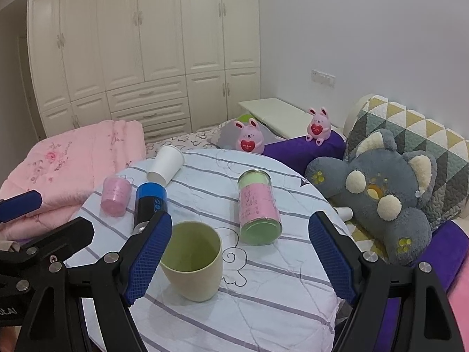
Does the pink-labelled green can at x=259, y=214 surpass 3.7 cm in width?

yes

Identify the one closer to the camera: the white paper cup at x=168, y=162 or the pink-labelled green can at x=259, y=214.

the pink-labelled green can

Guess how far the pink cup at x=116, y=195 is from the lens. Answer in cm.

~37.9 cm

